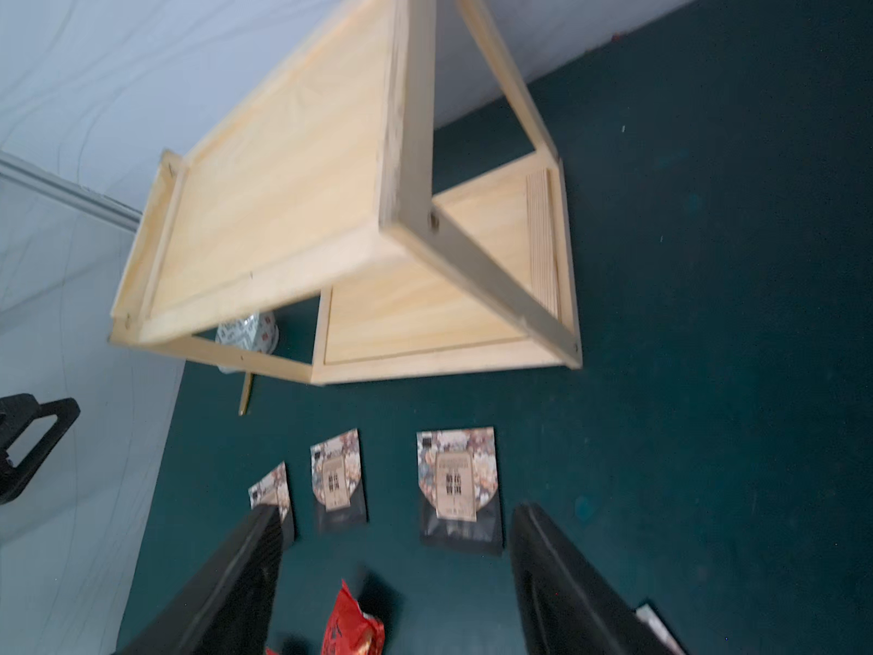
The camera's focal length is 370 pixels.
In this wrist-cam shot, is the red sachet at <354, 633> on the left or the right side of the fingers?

left

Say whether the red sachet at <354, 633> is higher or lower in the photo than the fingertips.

lower

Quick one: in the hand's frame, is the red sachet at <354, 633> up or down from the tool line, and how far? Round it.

27 centimeters down

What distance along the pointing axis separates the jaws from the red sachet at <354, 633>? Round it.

10 centimeters

